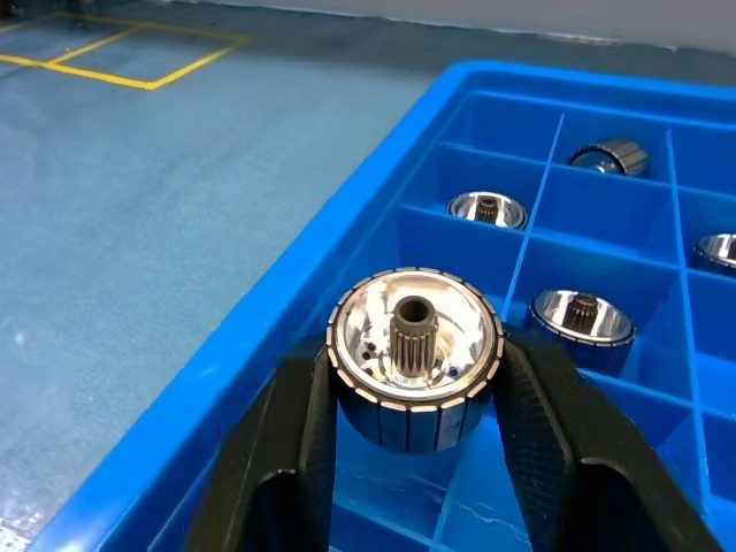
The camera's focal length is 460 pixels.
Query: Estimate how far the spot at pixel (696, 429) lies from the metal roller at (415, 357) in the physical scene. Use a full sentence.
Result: Between the metal roller at (415, 357) and the spot at pixel (696, 429), the distance is 77 mm.
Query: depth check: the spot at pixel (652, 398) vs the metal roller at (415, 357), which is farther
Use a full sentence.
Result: Of the pair the spot at pixel (652, 398) and the metal roller at (415, 357), the one farther out is the spot at pixel (652, 398).
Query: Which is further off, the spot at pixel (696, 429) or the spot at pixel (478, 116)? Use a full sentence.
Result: Between the spot at pixel (696, 429) and the spot at pixel (478, 116), the object deeper in the scene is the spot at pixel (478, 116).
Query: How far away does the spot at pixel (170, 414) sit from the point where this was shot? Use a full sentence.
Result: The distance from the camera to the spot at pixel (170, 414) is 95 mm.
